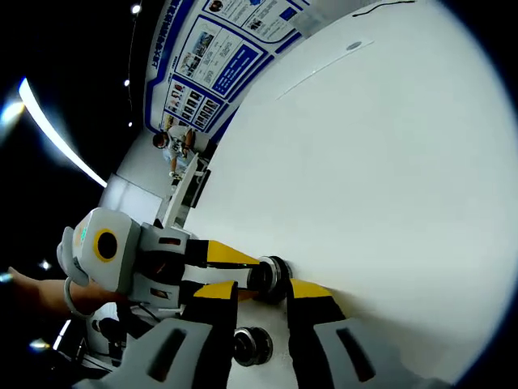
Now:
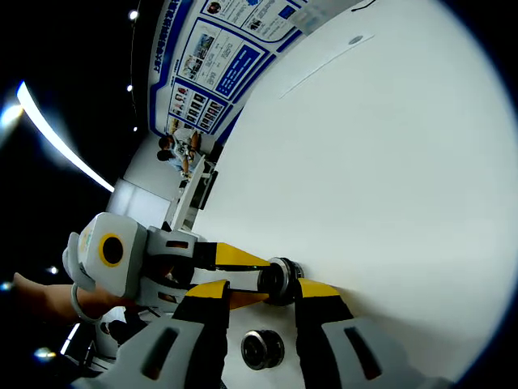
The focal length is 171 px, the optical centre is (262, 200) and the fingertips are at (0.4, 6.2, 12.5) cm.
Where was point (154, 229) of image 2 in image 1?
[148, 226]
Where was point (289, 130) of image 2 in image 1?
[283, 132]
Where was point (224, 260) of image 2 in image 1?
[215, 258]
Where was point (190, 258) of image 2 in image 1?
[182, 254]
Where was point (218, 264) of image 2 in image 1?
[210, 261]
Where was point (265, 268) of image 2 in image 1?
[255, 266]
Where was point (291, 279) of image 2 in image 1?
[282, 278]
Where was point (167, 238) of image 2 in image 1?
[159, 235]
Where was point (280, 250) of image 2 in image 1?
[271, 248]
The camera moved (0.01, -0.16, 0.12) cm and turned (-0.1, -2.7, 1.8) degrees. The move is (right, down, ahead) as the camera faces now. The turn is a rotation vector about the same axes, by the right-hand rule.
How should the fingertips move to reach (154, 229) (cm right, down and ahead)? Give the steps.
Match in image 1: (148, 226)
Lens distortion: too large to triangulate
Estimated depth ≈ 15.2 cm
Right of the camera ≈ -11.2 cm
Down from the camera ≈ 3.0 cm
Offset = (right, down, depth) - fingertips = (-11.2, 3.0, 15.2) - (0.4, 6.2, 12.5) = (-11.6, -3.2, 2.7) cm
Between the fingers? no
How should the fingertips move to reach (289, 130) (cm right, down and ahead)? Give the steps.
Match in image 1: (283, 132)
Lens distortion: small
Without the rotation = (283, 132) rotated by (0.1, 2.7, -1.8) degrees = (289, 130)
Disparity in x = 289 - 289 = 0 px, too small to triangulate
Estimated depth ≈ 26.3 cm
Right of the camera ≈ 4.5 cm
Down from the camera ≈ -11.5 cm
Offset = (right, down, depth) - fingertips = (4.5, -11.5, 26.3) - (0.4, 6.2, 12.5) = (4.1, -17.7, 13.8) cm
Between the fingers? no
